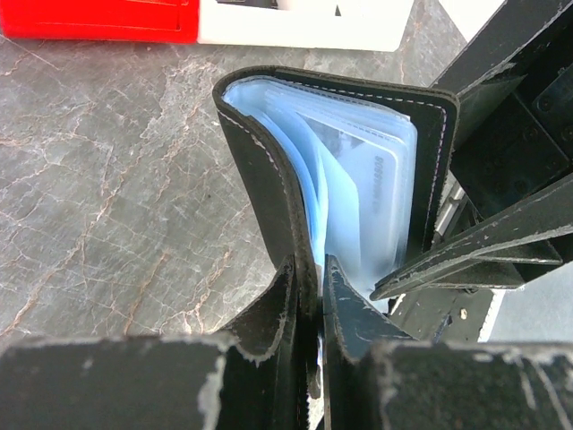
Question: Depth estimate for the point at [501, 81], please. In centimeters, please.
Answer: Estimated at 13.9 cm.

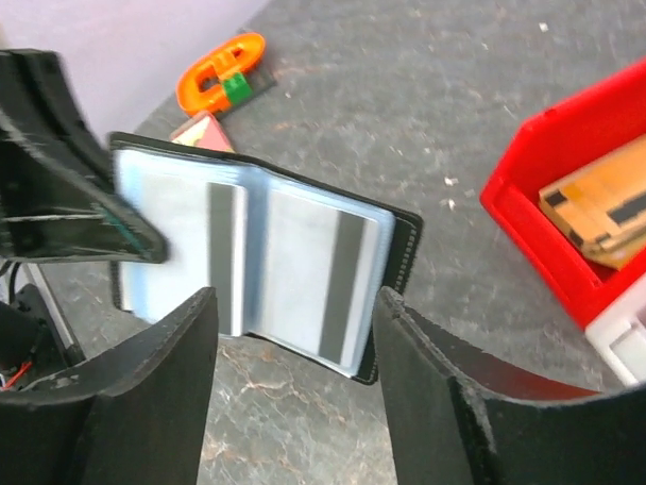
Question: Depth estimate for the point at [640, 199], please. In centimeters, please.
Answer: Estimated at 30.6 cm.

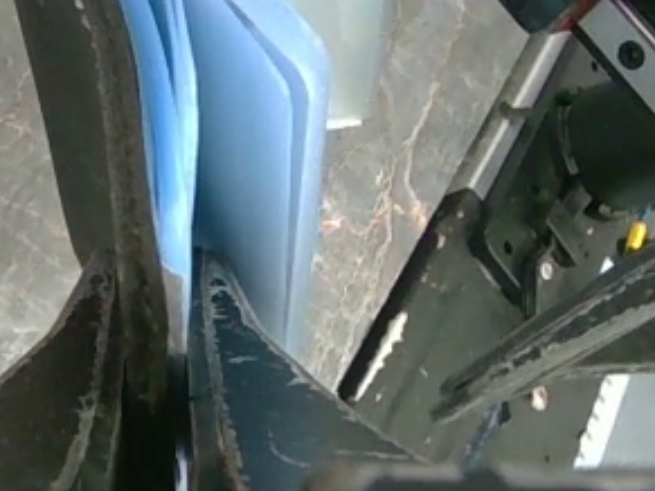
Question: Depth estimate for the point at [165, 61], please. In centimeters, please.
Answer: Estimated at 11.9 cm.

